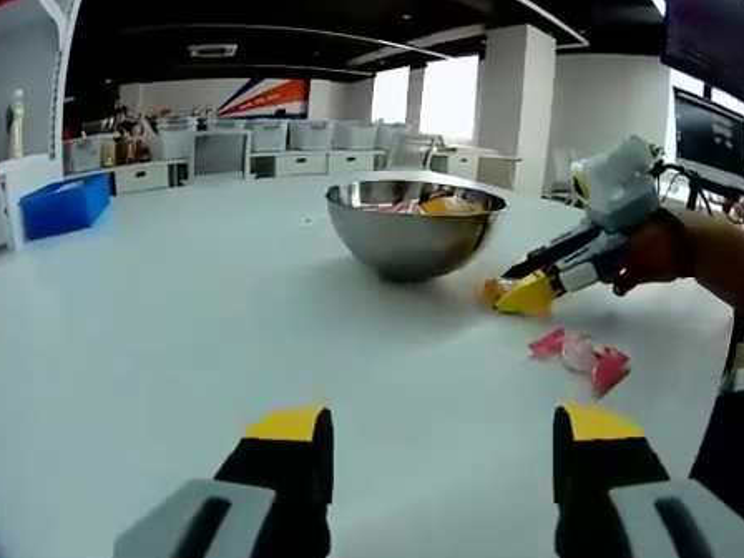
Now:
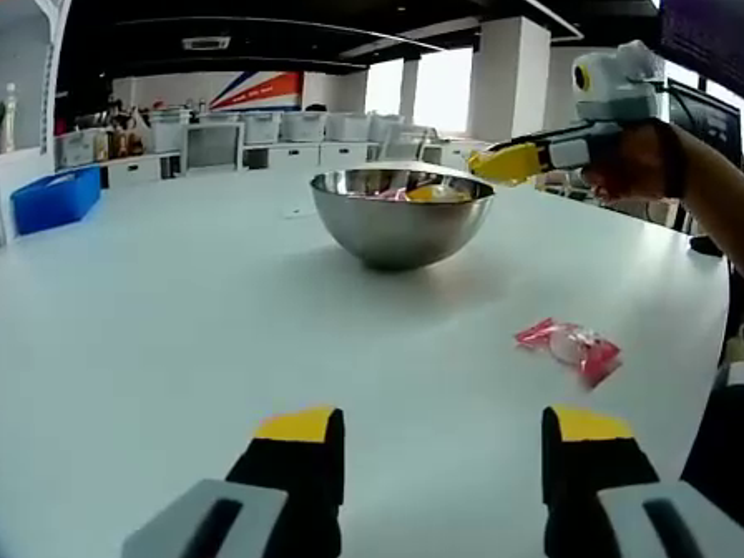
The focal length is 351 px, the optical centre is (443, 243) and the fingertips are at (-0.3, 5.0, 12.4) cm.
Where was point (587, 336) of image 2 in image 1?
[597, 345]
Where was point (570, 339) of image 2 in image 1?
[581, 348]
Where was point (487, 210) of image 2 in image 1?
[499, 222]
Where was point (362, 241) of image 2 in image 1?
[376, 253]
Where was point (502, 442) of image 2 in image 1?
[513, 449]
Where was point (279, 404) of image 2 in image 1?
[275, 407]
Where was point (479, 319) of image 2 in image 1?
[490, 330]
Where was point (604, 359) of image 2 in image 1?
[613, 367]
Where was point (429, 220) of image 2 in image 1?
[442, 232]
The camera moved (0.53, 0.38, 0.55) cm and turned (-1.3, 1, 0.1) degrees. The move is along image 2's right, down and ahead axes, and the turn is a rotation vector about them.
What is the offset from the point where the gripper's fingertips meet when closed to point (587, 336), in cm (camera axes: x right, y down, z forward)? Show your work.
Match in image 1: (597, 345)
Lens distortion: too large to triangulate
Depth: about 24.2 cm
Right of the camera: about 10.8 cm
Down from the camera: about 7.0 cm
From the fingertips = (right, down, depth) - fingertips = (10.8, 7.0, 24.2) - (-0.3, 5.0, 12.4) = (11.1, 2.0, 11.8) cm
Between the fingers? no
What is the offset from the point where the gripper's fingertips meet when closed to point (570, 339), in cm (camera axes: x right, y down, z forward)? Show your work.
Match in image 1: (581, 348)
Lens distortion: too large to triangulate
Depth: about 23.5 cm
Right of the camera: about 9.2 cm
Down from the camera: about 6.9 cm
From the fingertips = (right, down, depth) - fingertips = (9.2, 6.9, 23.5) - (-0.3, 5.0, 12.4) = (9.5, 1.9, 11.1) cm
Between the fingers? no
